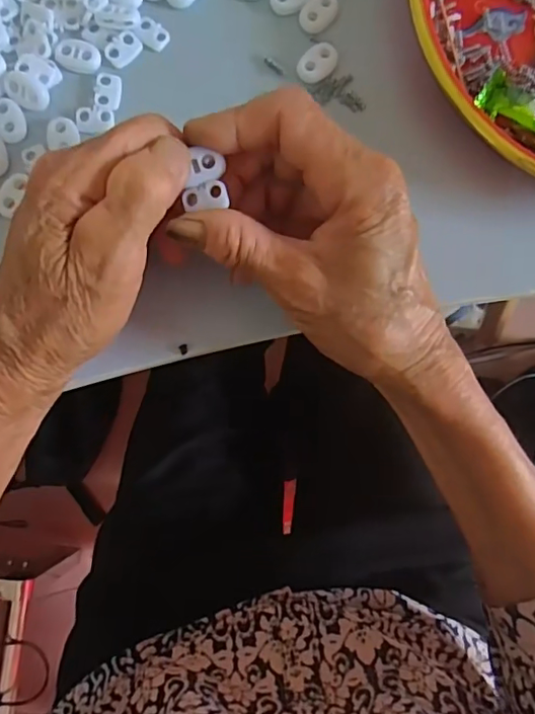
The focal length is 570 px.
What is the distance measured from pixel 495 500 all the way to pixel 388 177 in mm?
141

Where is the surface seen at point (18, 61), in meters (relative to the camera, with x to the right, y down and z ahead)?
(-0.121, -0.143, 0.276)

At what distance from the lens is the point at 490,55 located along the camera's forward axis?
0.280 metres

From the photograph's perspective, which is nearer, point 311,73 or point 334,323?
point 334,323

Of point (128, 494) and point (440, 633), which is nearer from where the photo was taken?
point (440, 633)

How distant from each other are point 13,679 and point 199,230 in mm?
752

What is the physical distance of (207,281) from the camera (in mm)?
255

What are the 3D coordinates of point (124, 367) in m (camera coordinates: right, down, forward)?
(-0.068, 0.005, 0.272)

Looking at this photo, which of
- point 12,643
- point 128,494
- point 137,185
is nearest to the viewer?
point 137,185

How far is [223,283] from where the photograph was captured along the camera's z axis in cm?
25.7

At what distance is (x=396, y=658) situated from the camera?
1.072ft

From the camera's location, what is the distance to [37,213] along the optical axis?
20.0 cm

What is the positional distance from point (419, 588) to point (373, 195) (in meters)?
0.301

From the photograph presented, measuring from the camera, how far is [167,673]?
1.017 ft

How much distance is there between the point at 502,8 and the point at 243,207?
0.574ft

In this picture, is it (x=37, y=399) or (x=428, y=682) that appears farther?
(x=428, y=682)

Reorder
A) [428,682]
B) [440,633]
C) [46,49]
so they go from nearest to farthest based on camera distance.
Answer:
[46,49] < [428,682] < [440,633]

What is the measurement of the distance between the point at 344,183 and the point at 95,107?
14.7 cm

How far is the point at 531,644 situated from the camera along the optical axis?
260 millimetres

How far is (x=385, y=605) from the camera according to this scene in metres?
0.375

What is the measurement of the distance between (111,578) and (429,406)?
1.125 feet

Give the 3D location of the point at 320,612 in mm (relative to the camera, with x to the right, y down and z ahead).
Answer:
(32, 155, 347)

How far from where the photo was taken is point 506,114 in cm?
26.4
